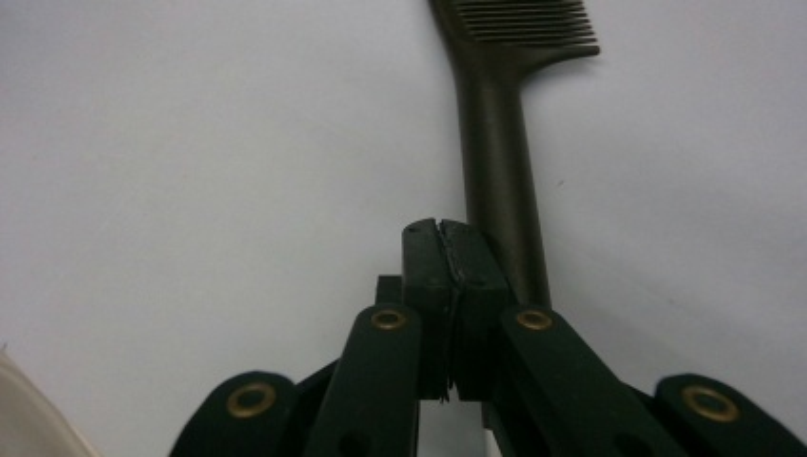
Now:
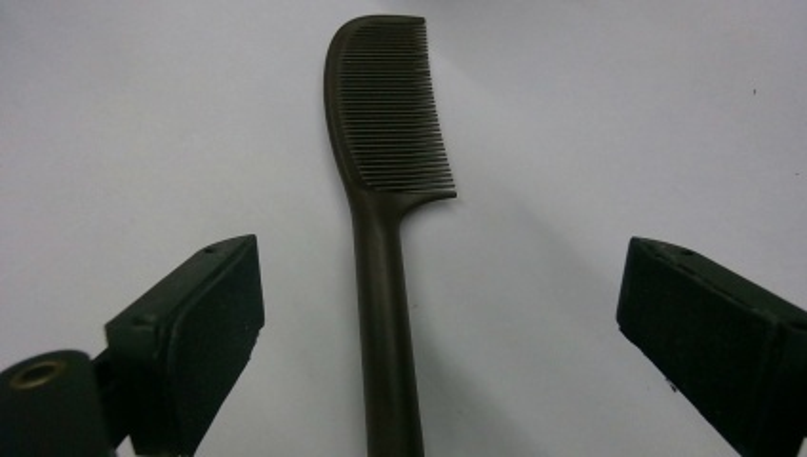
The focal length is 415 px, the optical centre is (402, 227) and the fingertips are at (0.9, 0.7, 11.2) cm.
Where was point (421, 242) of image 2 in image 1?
[551, 113]
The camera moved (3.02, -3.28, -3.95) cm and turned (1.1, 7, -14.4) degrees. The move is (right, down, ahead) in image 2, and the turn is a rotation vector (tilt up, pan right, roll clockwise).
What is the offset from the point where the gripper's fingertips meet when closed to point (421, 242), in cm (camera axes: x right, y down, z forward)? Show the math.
Same point in image 1: (551, 113)
Lens distortion: small
Corrected for the turn = (551, 113) rotated by (-1.1, -7, 14.4) degrees = (517, 158)
Parallax in x = 517 − 421 = 96 px
Pixels from centre = 517 − 402 = 115 px
Depth = (focal length × move right − pixels from centre × move ahead) ÷ parallax = (415 × 3.02 − 115 × (-3.95)) ÷ 96 = (1253.3 − (-454.25)) ÷ 96 = 1707.55 ÷ 96 = 17.8 cm
Right of the camera = (x − centre x) × depth ÷ focal length = (421 − 402) × 17.8 ÷ 415 = 0.8 cm
Down from the camera = (y − centre y) × depth ÷ focal length = (242 − 227) × 17.8 ÷ 415 = 0.6 cm
Offset = (right, down, depth) − fingertips = (0.8, 0.6, 17.8) − (0.9, 0.7, 11.2) = (-0.1, -0.1, 6.6) cm
Between the fingers? no
